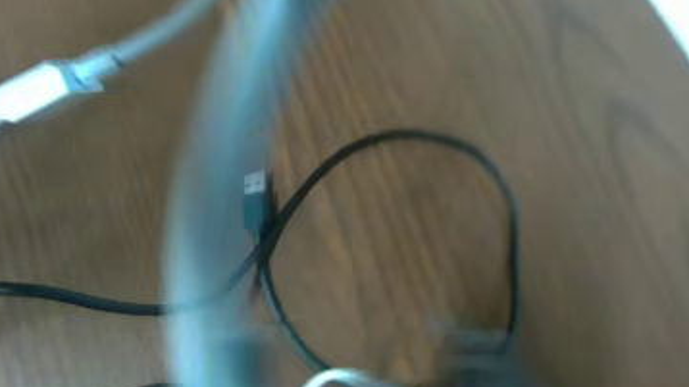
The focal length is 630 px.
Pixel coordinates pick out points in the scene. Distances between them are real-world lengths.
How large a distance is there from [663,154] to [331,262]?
0.869 ft

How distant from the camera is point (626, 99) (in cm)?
45.8

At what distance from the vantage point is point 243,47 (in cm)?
38.6

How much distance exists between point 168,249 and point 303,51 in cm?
15.4

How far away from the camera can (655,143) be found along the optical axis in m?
0.45

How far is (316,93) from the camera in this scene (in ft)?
1.27

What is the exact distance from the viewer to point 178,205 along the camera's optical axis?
0.34 m

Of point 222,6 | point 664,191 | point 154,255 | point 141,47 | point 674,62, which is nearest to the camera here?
point 154,255

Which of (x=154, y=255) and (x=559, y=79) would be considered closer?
(x=154, y=255)

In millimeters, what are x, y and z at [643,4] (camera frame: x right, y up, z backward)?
(246, 155, -505)

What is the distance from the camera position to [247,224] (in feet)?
1.13

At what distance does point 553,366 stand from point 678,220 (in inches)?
5.99

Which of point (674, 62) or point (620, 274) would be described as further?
point (674, 62)

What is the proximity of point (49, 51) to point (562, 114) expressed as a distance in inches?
13.11

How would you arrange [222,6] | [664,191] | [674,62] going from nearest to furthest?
[222,6] → [664,191] → [674,62]

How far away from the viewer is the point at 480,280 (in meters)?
0.37

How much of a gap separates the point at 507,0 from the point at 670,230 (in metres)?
0.20

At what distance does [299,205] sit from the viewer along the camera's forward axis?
0.36 meters

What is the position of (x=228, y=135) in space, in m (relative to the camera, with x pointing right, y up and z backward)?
(-0.067, 0.034, -0.361)

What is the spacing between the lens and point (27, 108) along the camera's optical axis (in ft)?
1.09

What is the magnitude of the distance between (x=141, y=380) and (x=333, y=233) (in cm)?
12.5

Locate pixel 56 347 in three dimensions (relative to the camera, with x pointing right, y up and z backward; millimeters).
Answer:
(-136, -72, -295)
